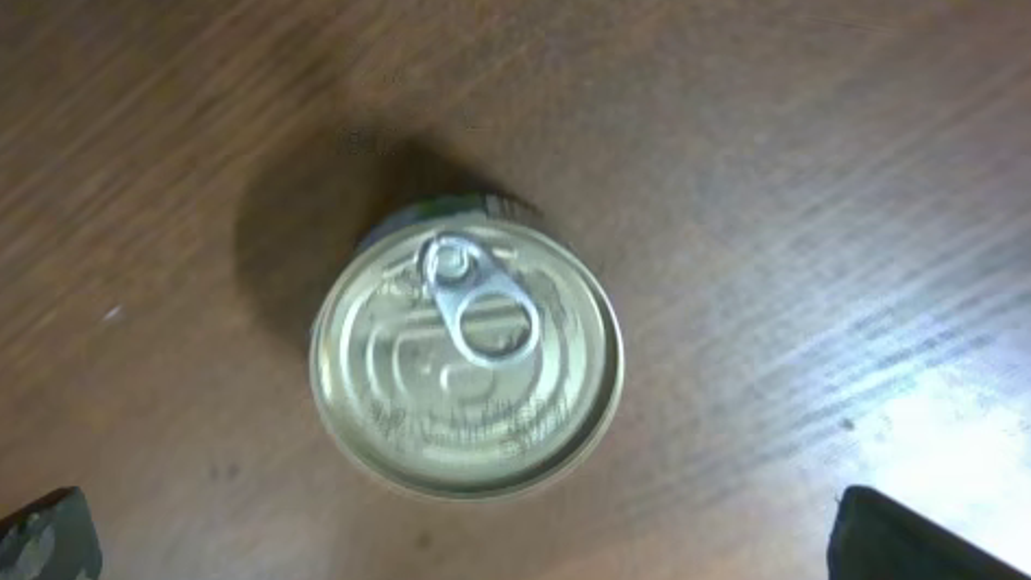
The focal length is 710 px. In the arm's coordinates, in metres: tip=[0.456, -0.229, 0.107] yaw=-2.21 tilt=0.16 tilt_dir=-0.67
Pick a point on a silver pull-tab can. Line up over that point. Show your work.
Silver pull-tab can: pixel (467, 354)
Going straight down, the gripper lands at: (468, 325)
Gap right in the picture ≈ -0.001 m
Gap up in the picture ≈ -0.007 m
Picture right, in the arm's axes = (cos(yaw), sin(yaw)) = (cos(-2.21), sin(-2.21)) = (-0.597, -0.803)
Picture up, in the arm's axes = (-sin(yaw), cos(yaw)) = (0.803, -0.597)
Move = gap right * picture right + gap up * picture up = -0.001 * (-0.597, -0.803) + (-0.007) * (0.803, -0.597) = (-0.005, 0.005) m
New position = tip + move = (0.456, -0.229) + (-0.005, 0.005) = (0.451, -0.224) m
Length of the move = sqrt((-0.005)^2 + 0.005^2) = 0.007 m
Lined up already (within 0.02 m)? 0.007 < 0.02, so yes
